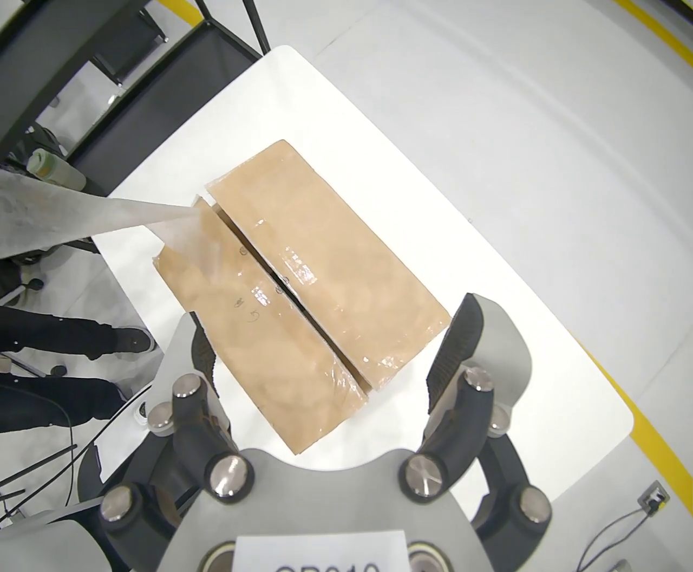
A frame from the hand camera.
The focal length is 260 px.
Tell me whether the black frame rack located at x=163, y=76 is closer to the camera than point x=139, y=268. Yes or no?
no
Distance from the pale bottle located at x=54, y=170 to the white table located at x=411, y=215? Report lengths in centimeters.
approximately 103.4 cm
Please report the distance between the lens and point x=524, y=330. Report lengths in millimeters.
approximately 421 mm
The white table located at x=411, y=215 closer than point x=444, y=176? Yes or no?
yes
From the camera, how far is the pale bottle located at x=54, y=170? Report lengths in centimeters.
approximately 71.4 cm
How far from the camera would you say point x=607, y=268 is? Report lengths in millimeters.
approximately 964 mm
